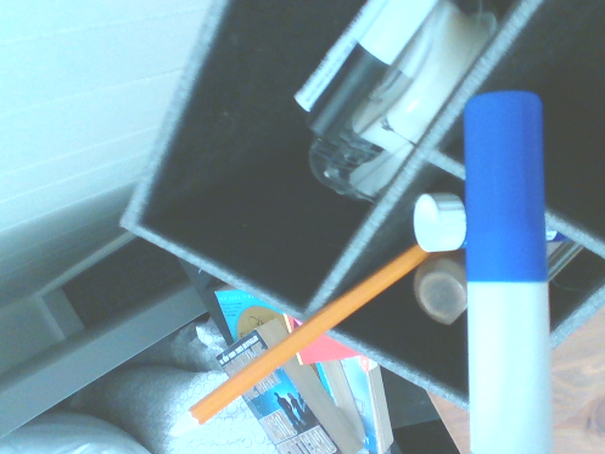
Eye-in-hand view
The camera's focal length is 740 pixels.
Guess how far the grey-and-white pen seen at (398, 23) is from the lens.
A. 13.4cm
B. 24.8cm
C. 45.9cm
B
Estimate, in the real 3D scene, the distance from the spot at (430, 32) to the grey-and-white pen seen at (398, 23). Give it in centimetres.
1.2cm
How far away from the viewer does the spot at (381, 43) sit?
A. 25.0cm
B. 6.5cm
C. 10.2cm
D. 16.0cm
A
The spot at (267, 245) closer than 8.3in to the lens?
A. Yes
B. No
B
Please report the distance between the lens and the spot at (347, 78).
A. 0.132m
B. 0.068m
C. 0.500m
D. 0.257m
D
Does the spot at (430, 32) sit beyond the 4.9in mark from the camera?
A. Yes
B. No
A
